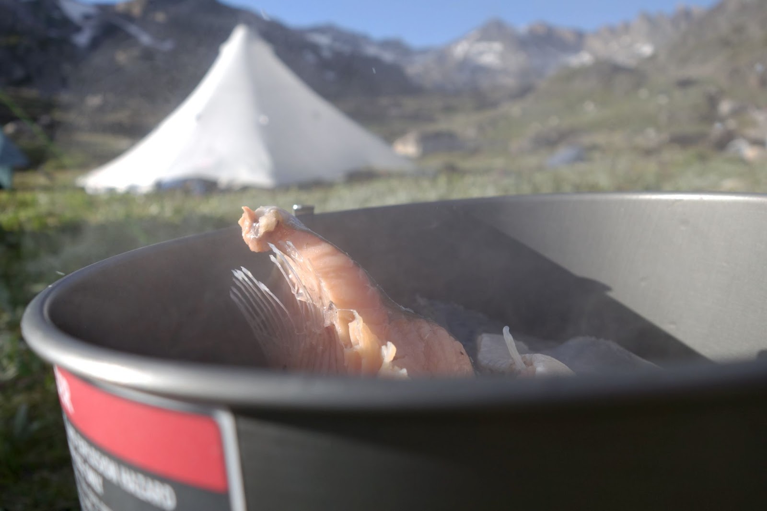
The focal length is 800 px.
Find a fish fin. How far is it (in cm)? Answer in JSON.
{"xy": [268, 319], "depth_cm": 26.6}
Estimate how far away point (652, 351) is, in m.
0.303
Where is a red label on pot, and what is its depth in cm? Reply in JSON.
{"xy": [142, 452], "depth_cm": 17.9}
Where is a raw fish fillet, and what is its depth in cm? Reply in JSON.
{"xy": [337, 310], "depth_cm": 23.9}
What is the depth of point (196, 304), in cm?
26.1
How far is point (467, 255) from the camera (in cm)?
32.6
